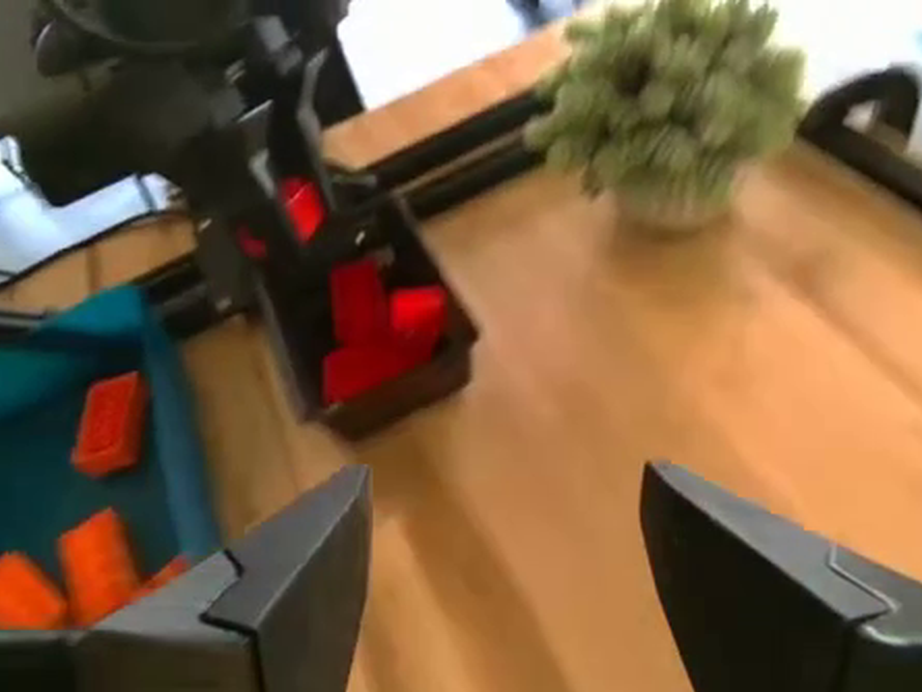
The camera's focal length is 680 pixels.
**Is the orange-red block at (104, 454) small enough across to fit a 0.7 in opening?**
No

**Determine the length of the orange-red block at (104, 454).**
Approximately 2.7 in

